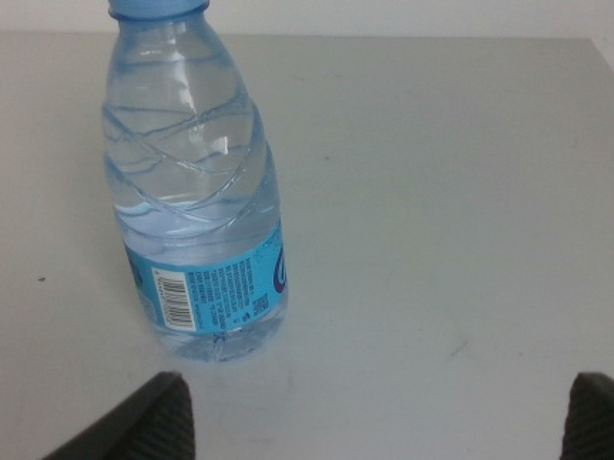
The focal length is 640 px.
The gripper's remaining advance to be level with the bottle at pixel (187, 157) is 120 mm.
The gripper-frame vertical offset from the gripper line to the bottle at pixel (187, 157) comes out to 23 mm up.
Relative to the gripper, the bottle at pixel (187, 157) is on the left.
